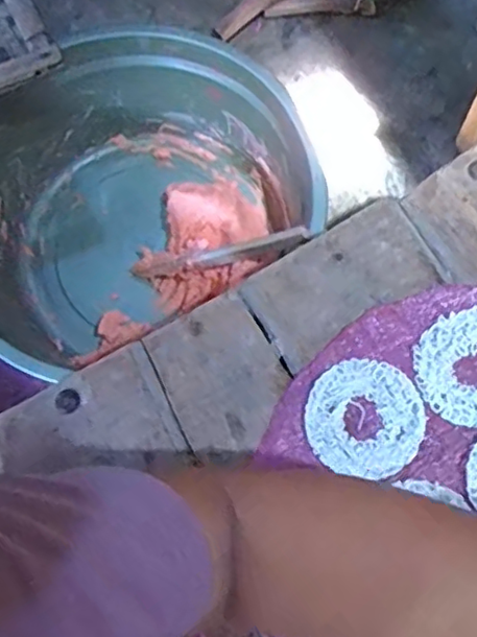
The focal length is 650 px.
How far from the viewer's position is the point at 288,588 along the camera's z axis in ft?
0.99

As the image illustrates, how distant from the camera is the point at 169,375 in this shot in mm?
474

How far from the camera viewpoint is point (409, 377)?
1.515 feet

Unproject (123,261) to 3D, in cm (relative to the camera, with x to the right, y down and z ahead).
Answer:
(-15.2, -7.6, 86.6)

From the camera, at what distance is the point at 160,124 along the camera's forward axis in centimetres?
87.8

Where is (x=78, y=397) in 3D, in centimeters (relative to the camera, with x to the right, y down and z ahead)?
(-11.4, 5.6, 47.5)

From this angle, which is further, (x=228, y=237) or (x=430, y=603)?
(x=228, y=237)

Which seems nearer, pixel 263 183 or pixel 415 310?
pixel 415 310

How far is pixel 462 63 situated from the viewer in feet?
3.02

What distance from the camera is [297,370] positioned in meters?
0.47

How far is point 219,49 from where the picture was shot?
29.87 inches

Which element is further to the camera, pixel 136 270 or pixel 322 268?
pixel 136 270

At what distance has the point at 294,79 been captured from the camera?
3.041 feet

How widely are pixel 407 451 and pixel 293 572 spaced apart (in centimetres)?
17.2

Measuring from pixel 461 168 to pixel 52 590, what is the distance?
418mm

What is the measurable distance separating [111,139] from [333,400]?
1.872ft

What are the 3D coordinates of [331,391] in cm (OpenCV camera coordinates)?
(6.5, 5.1, 45.8)

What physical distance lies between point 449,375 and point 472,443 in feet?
0.16

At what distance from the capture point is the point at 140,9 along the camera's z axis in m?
1.02

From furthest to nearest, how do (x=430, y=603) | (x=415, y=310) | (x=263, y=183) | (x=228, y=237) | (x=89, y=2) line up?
(x=89, y=2) > (x=263, y=183) > (x=228, y=237) > (x=415, y=310) > (x=430, y=603)

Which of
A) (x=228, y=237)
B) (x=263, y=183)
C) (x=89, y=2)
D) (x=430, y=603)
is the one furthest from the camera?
(x=89, y=2)

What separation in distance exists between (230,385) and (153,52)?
0.48 metres

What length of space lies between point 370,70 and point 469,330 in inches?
22.73
